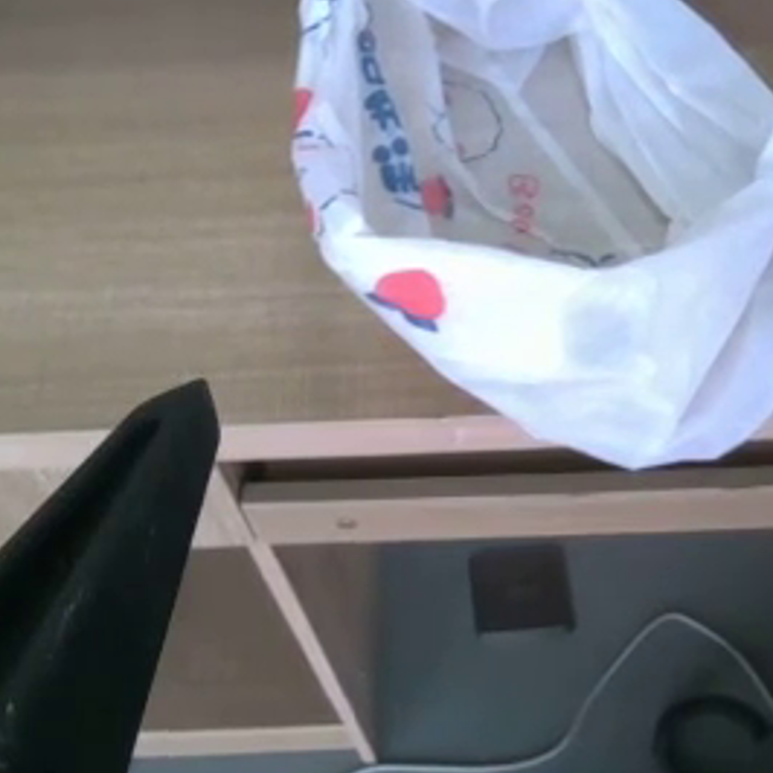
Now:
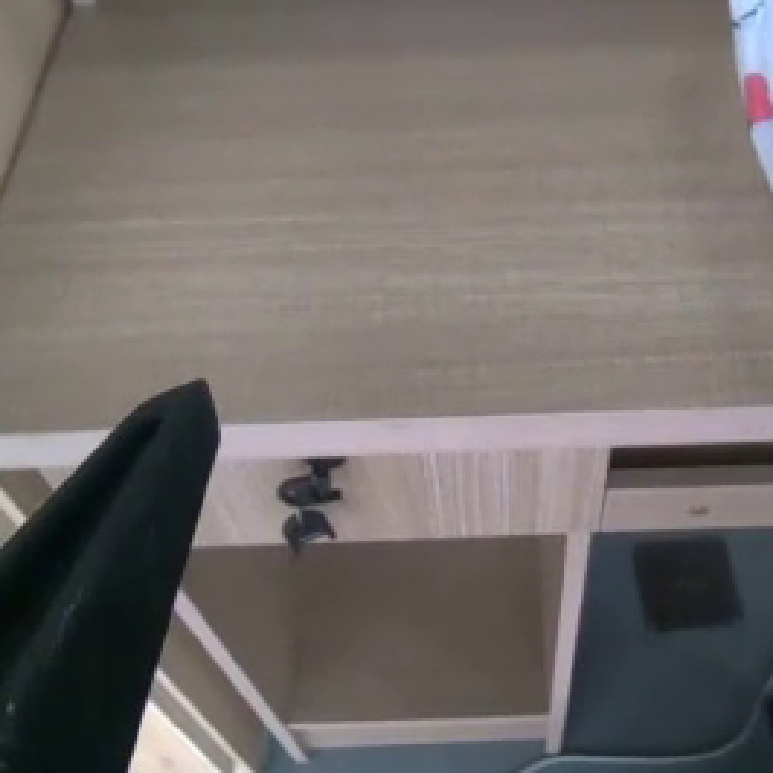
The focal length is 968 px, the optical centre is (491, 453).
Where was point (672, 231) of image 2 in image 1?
[282, 245]
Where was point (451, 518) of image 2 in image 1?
hidden
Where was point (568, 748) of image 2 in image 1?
[384, 757]
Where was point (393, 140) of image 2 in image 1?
[34, 156]
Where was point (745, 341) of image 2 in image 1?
[321, 355]
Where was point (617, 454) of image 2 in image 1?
[257, 467]
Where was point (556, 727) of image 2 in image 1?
[358, 737]
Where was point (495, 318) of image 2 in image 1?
[79, 334]
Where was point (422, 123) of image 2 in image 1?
[68, 139]
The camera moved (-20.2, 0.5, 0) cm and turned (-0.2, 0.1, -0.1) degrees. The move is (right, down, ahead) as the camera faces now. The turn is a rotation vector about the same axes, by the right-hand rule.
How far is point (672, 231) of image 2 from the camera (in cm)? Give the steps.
In image 1: (282, 245)
Lens distortion: small
Without the rotation = (282, 245) rotated by (0.2, -0.1, 0.1) degrees = (280, 241)
Shift in x = 280 - 672 = -392 px
Pixels from centre = 280 - 491 = -211 px
Depth = (focal length * move right - pixels from centre * move ahead) / shift = (968 * (-20.2) - (-211) * 0) / (-392) = (-19553.6 - 0) / (-392) = -19553.6 / (-392) = 49.9 cm
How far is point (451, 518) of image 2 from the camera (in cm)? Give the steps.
In image 1: hidden, so can't triangulate
Estimated depth ~ 54.3 cm
